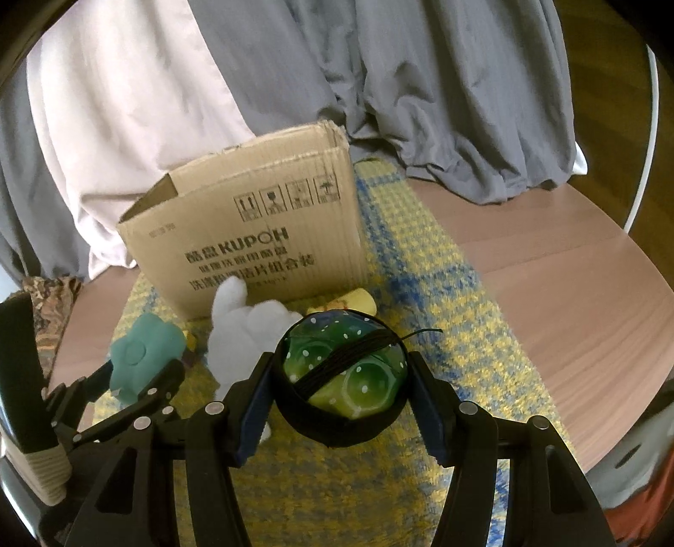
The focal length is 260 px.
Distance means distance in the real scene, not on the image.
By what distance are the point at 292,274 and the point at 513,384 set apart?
228mm

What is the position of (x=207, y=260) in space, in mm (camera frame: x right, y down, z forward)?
(-123, -13, 228)

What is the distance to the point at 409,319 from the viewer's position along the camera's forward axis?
0.24 metres

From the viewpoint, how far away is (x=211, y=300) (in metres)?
0.27

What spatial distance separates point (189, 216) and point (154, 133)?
351mm

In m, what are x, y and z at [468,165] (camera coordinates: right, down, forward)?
(0.235, -0.198, 0.401)

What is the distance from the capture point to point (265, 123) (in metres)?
0.45

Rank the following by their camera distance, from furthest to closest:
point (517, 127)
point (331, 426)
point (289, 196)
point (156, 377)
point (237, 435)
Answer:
point (517, 127), point (289, 196), point (156, 377), point (331, 426), point (237, 435)

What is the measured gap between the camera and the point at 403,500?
0.13 m

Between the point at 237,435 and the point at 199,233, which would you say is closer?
the point at 237,435

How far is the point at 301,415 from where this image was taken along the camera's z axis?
87mm

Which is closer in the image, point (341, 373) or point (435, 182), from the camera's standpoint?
point (341, 373)

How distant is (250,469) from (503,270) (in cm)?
33.4

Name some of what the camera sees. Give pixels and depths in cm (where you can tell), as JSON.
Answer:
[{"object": "yellow-blue mat", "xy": [443, 337], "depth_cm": 21.9}, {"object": "round green pouch", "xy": [343, 375], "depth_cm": 8.6}, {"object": "tabletop", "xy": [570, 287]}]

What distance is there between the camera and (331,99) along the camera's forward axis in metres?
0.39

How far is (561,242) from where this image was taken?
28.6 centimetres

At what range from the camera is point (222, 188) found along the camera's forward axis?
18.2 centimetres

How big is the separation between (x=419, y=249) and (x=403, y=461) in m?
0.23
